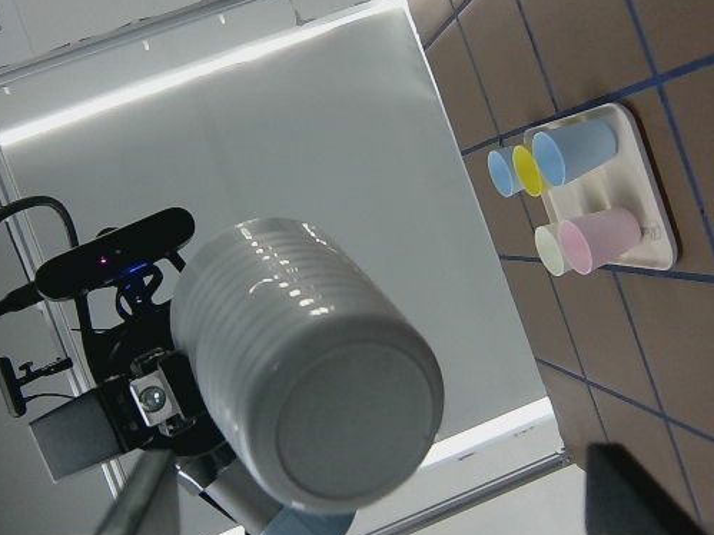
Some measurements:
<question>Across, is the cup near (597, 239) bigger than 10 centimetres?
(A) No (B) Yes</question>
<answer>A</answer>
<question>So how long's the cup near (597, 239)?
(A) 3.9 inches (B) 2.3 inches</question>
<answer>A</answer>
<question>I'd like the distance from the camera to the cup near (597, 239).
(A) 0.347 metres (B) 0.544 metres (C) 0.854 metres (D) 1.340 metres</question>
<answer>C</answer>
